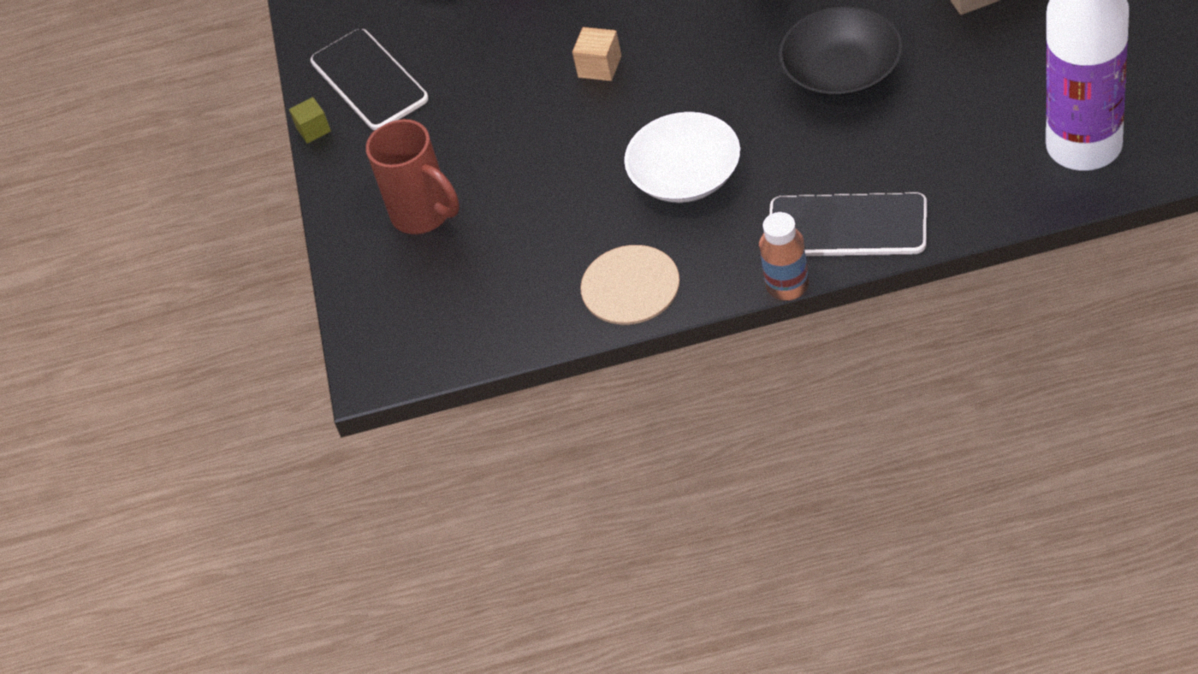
what's the real distance the block @ (x=310, y=120) to the surface at (x=157, y=168)
about 3.5 feet
i need the depth for the mug @ (x=410, y=177)
about 7.2 feet
Camera-to-block @ (x=310, y=120) range?
about 7.7 feet
How much farther off is the surface at (x=274, y=77) than the surface at (x=637, y=495)?
about 2.0 feet
If I drew a straight line from the bottle @ (x=783, y=257) to the mug @ (x=410, y=177), how long would it be?
about 1.3 feet
checking depth order, the surface at (x=157, y=168) or the bowl @ (x=840, y=50) nearer the camera?
the bowl @ (x=840, y=50)
distance camera the bottle @ (x=783, y=257)
about 6.8 feet
Guess how far the surface at (x=879, y=23) is from the lens.
about 7.6 feet
